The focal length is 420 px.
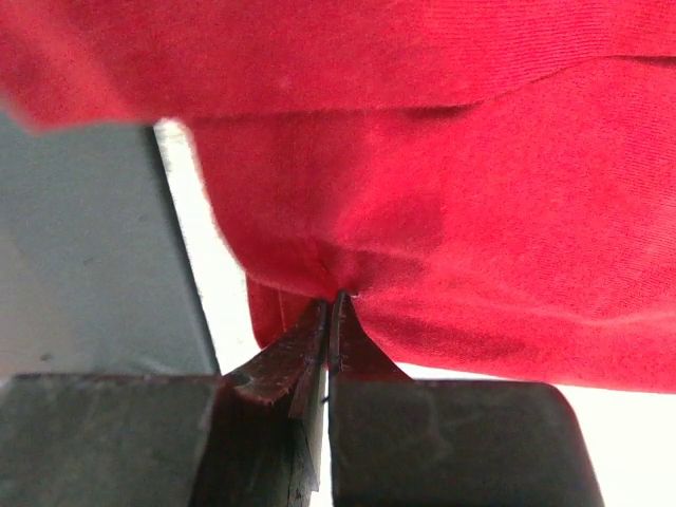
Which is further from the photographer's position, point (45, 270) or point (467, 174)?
point (45, 270)

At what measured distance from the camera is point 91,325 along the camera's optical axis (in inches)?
7.01

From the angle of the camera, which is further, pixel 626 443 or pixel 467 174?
pixel 626 443

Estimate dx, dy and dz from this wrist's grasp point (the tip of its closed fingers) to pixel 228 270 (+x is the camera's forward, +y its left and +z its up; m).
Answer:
(0.002, 0.038, 0.011)

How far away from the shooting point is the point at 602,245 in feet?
0.370

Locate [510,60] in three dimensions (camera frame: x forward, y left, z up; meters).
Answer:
(0.089, -0.035, 0.041)

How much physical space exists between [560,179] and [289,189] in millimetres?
71

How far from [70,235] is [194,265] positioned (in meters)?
0.047

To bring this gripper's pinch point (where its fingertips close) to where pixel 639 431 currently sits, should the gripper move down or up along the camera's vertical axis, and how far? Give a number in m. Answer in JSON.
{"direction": "down", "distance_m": 0.054}

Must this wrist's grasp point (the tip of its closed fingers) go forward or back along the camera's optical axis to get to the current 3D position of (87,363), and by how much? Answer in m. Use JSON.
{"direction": "forward", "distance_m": 0.044}

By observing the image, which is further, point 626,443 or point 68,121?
point 626,443

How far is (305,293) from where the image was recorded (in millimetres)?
135

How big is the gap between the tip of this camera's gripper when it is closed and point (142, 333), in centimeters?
8.8

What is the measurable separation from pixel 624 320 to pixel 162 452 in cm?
14.0

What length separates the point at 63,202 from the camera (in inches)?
5.61

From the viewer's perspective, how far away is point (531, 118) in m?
0.100

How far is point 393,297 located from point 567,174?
0.202 ft

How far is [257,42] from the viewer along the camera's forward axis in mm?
93

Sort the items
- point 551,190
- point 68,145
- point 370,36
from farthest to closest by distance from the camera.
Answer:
point 68,145, point 551,190, point 370,36

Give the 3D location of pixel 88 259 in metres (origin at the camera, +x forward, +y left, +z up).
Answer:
(0.156, 0.098, -0.003)

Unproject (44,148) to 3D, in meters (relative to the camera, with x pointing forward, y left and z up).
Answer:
(0.131, 0.096, 0.033)

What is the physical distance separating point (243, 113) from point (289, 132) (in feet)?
0.041

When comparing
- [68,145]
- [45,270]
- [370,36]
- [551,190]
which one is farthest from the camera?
[45,270]

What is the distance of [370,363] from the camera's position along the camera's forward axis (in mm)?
85

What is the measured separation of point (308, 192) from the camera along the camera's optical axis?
114 millimetres

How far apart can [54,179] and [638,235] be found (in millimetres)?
179

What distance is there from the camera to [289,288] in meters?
0.134
